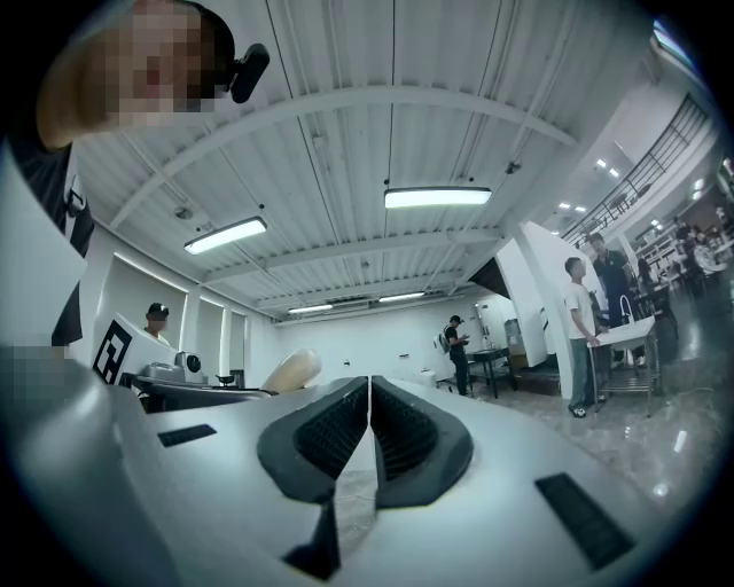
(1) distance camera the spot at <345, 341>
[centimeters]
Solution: 481.6
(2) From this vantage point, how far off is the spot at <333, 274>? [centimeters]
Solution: 351.0
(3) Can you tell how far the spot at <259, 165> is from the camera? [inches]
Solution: 48.2
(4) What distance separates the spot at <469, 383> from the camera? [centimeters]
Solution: 321.1
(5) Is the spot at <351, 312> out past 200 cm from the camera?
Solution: Yes
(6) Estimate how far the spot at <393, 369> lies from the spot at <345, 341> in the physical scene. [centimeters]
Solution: 159.1
